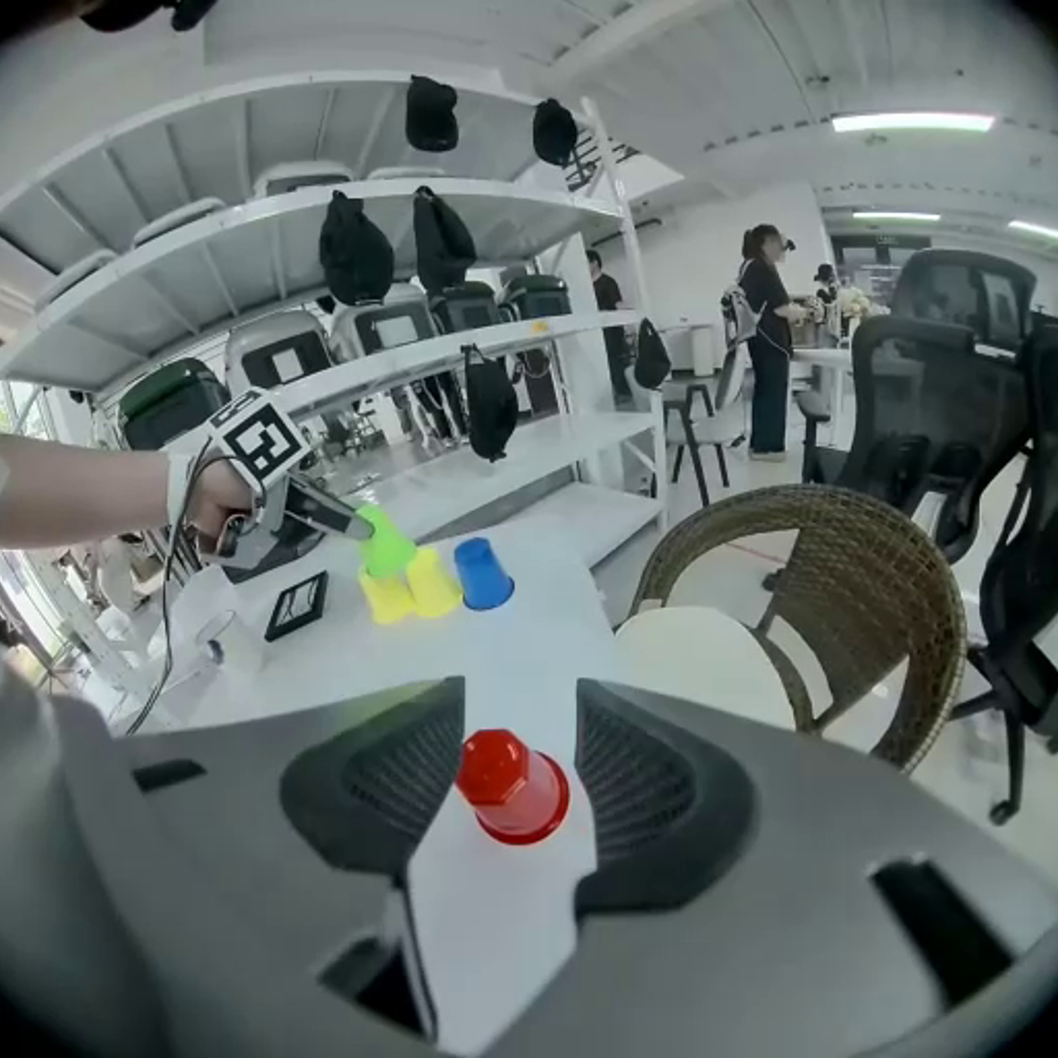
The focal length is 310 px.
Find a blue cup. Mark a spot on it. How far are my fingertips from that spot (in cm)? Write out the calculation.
Where the fingertips would meet: at (504, 675), depth ~ 10.7 cm
Blue cup: at (484, 581), depth ~ 38.2 cm
Forward = object depth - fingertip depth = 38.2 - 10.7 = 27.5 cm
Right of the fingertips ~ -4.1 cm
Down from the fingertips ~ 1.2 cm
Straight-line distance = sqrt(forward**2 + right**2 + down**2) = sqrt(27.5**2 + (-4.1)**2 + 1.2**2) = 27.8 cm
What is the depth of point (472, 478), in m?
0.94
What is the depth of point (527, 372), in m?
1.50
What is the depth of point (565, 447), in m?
1.04
